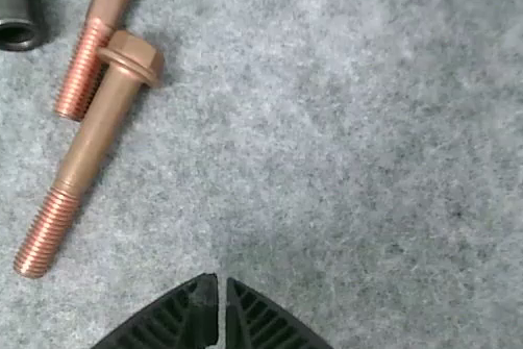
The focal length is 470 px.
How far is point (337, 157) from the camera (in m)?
0.140
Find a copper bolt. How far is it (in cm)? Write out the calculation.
Location: (134, 63)
Opposite edges: (45, 272), (140, 38)
Span in the image = sqrt((140 - 45)^2 + (272 - 38)^2) = 253 px
True span: about 7.5 cm
Distance from the camera = focal length * true span / span in the image = 470 * 7.5 / 253 = 13.9 cm
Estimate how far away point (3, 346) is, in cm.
14.1
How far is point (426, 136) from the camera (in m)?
0.139
